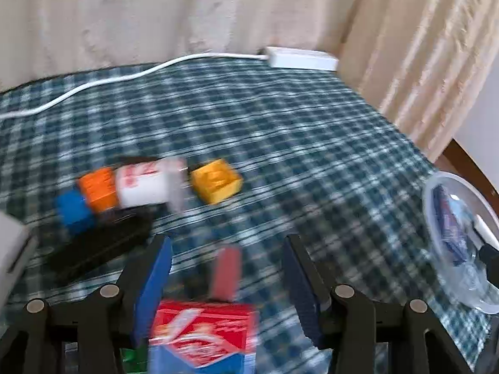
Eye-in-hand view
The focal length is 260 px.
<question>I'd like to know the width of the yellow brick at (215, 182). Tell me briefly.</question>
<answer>Measured across, the yellow brick at (215, 182) comes to 0.040 m.</answer>
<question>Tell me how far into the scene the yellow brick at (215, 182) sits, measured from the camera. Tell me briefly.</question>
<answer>The camera is separated from the yellow brick at (215, 182) by 0.235 m.</answer>
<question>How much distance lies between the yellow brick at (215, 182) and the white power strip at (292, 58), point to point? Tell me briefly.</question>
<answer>From the yellow brick at (215, 182) to the white power strip at (292, 58) it is 0.362 m.</answer>
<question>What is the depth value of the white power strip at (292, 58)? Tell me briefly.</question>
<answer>In camera coordinates, the white power strip at (292, 58) has a depth of 0.474 m.</answer>
